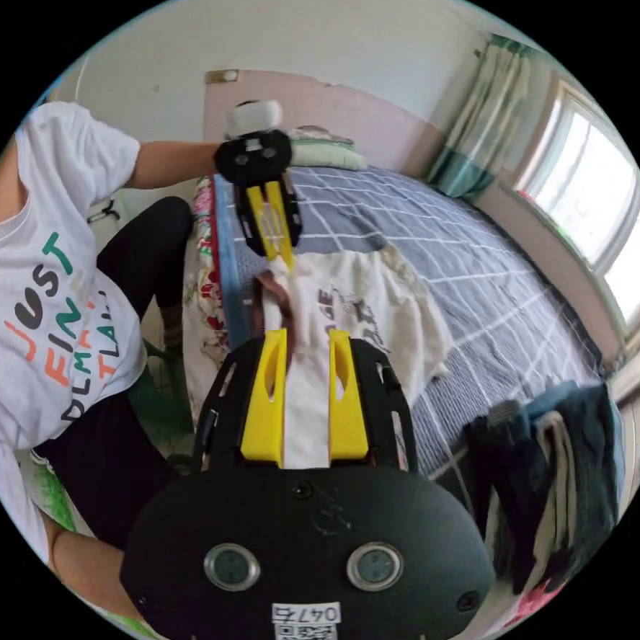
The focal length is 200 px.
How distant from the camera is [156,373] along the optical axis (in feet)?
1.89

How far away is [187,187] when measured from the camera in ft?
2.65

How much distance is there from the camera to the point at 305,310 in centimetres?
28.6

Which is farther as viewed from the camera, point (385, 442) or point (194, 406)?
point (194, 406)

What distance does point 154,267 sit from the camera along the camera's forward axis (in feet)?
1.16

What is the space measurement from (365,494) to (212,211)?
57.7cm

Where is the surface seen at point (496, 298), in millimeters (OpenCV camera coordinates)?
(582, -82, 512)

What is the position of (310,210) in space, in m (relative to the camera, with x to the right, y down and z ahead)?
(-0.026, -0.299, 0.506)

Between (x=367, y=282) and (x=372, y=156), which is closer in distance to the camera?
(x=367, y=282)

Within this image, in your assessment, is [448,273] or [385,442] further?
[448,273]

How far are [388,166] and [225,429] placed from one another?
178.0cm

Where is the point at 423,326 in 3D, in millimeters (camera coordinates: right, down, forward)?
(193, 11, 348)

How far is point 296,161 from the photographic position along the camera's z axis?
75.2cm

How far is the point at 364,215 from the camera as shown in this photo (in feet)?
1.81

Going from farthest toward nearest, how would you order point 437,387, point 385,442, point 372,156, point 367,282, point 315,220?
point 372,156
point 315,220
point 367,282
point 437,387
point 385,442

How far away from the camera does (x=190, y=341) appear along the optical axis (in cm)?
26.0

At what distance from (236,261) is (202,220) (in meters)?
0.21

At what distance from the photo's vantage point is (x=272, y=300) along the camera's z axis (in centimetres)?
27.6

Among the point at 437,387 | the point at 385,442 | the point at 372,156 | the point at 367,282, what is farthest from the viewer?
the point at 372,156

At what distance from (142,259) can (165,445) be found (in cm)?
55.0

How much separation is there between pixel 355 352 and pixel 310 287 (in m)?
0.24

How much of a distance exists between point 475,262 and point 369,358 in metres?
0.78

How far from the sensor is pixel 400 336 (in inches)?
12.79
